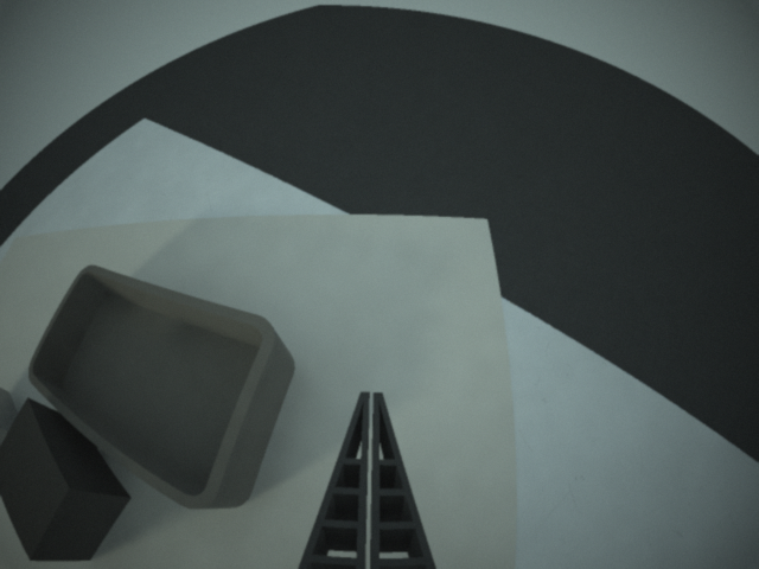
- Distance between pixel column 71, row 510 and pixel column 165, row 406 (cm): 8 cm
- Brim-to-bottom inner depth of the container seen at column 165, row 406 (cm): 3 cm
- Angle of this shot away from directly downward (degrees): 34 degrees
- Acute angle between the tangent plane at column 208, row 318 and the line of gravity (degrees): 0 degrees
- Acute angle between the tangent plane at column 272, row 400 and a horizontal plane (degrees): 90 degrees
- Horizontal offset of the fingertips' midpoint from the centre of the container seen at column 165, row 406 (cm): 13 cm
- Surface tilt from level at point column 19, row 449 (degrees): 0 degrees
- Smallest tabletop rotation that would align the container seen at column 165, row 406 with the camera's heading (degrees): 72 degrees
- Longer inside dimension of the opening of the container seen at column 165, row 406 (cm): 16 cm
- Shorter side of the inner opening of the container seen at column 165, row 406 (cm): 8 cm
